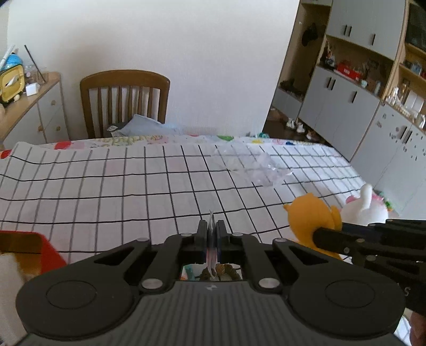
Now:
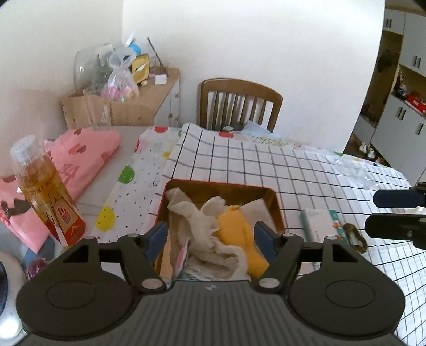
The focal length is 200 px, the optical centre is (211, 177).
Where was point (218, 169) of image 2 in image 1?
[31, 199]
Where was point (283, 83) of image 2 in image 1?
[174, 65]
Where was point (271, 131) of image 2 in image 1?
[162, 122]
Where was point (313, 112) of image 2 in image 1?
[216, 93]
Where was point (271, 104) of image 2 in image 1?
[158, 90]
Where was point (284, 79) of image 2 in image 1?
[175, 61]
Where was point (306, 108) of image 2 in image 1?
[207, 90]
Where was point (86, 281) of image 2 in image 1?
on the gripper
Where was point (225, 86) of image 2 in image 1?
[105, 80]
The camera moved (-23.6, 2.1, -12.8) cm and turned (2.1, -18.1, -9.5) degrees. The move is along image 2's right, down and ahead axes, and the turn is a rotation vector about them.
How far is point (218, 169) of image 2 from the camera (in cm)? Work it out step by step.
Same point in image 1: (31, 199)
Lens distortion: too large to triangulate
Estimated depth ~ 44.5 cm
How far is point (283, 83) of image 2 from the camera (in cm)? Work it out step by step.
Same point in image 1: (174, 65)
Lens distortion: too large to triangulate
Estimated depth ~ 105.4 cm
